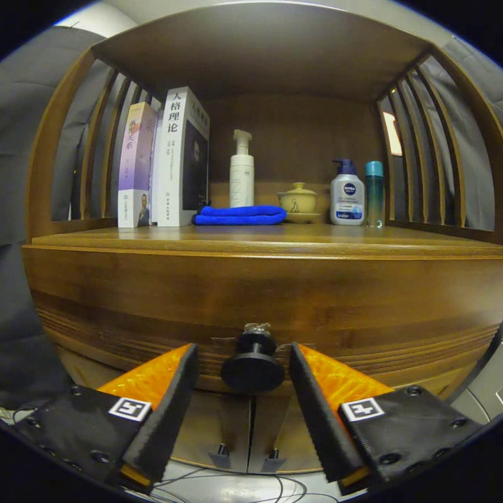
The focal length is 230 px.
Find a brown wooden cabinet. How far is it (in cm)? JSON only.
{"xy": [272, 289], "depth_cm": 15.2}
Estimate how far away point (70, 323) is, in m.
0.183
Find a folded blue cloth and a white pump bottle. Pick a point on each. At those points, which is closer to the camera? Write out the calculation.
Folded blue cloth: pixel (240, 215), depth ≈ 34.6 cm
White pump bottle: pixel (242, 170), depth ≈ 38.3 cm
Compare the depths: 34.6 < 38.3
Closer: folded blue cloth
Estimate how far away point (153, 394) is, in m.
0.078
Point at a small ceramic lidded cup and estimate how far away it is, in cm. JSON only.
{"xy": [298, 202], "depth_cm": 39.4}
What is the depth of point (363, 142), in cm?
43.3
